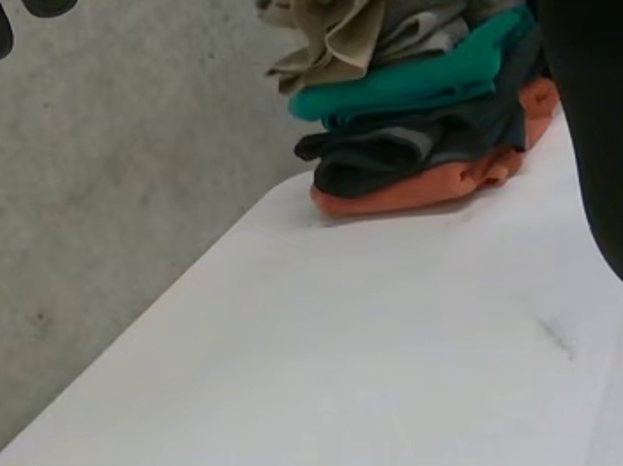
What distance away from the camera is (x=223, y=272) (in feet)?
2.649

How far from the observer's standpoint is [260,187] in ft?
3.317

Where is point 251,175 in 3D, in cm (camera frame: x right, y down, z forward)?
(-8.8, -8.4, 100.1)

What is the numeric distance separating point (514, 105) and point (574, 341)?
288 mm

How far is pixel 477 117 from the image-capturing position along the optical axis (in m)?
0.625

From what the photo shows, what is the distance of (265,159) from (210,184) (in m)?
0.125

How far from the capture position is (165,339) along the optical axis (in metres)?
0.710

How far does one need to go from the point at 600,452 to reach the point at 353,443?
0.142 meters

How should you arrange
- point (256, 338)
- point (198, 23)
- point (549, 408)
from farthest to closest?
point (198, 23)
point (256, 338)
point (549, 408)

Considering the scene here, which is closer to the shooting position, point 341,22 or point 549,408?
point 549,408

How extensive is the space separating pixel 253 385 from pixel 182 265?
361 millimetres

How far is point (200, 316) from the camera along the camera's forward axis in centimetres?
71.8

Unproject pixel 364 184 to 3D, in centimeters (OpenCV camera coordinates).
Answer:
(5.1, -4.9, 69.4)

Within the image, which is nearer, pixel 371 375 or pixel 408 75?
pixel 371 375

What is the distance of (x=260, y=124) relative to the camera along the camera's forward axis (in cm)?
103.0

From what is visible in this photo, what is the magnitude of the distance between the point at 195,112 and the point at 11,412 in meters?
0.450

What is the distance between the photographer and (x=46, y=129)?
29.46 inches

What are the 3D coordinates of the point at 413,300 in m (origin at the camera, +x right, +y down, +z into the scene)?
(0.078, 0.052, 0.548)

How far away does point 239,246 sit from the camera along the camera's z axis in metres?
0.864

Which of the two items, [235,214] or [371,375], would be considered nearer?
[371,375]

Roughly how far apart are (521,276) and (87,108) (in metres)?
0.532

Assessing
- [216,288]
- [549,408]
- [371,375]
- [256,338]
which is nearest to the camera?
[549,408]

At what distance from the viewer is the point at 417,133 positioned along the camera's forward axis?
637 mm
